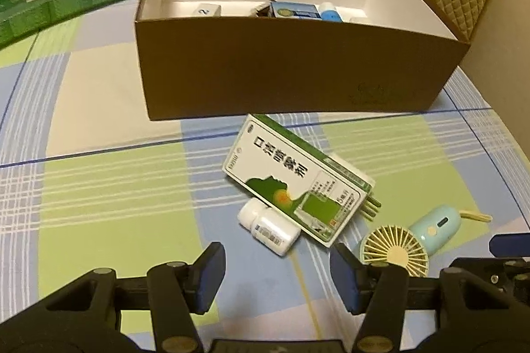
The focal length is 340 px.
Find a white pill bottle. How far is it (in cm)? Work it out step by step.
Position in the image: (269, 226)
Edge pixels: (242, 207), (293, 243)
Size in pixels = √((293 - 242)² + (243 - 207)²) = 62 px
Physical size ≈ 4.9 cm
Distance = focal length × physical size / size in pixels = 340 × 4.9 / 62 = 26.9 cm
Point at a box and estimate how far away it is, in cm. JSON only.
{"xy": [235, 62], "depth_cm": 28.4}
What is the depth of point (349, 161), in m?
0.339
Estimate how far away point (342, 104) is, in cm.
36.4
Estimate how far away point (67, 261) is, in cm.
23.0
